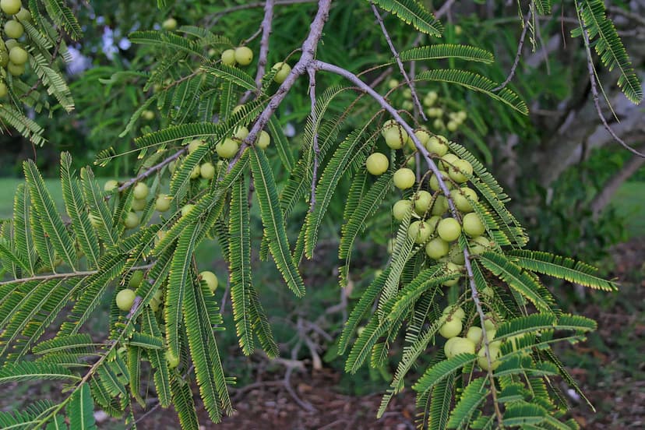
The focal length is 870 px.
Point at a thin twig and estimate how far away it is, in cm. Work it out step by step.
Position in the image: (315, 137)
Edge pixels: (311, 68), (313, 209)
Span in pixels = √((313 − 311)² + (209 − 68)²) = 141 px
Real span ≈ 15.4 cm
Depth = focal length × real span ÷ span in pixels = 870 × 15.4 ÷ 141 = 95.0 cm
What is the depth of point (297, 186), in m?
0.976
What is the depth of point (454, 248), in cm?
88.4
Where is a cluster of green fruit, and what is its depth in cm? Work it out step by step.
Position in the image: (435, 202)
Edge pixels: (391, 121), (463, 270)
Span in pixels = √((463 − 391)² + (270 − 121)²) = 165 px
Real span ≈ 17.1 cm
Depth = focal length × real span ÷ span in pixels = 870 × 17.1 ÷ 165 = 90.2 cm
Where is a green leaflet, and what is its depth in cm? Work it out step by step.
Position in the image: (273, 221)
Edge pixels: (252, 149), (298, 296)
Span in pixels = √((298 − 252)² + (296 − 149)²) = 154 px
Real span ≈ 16.2 cm
Depth = focal length × real span ÷ span in pixels = 870 × 16.2 ÷ 154 = 91.5 cm
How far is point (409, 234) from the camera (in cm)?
88.2
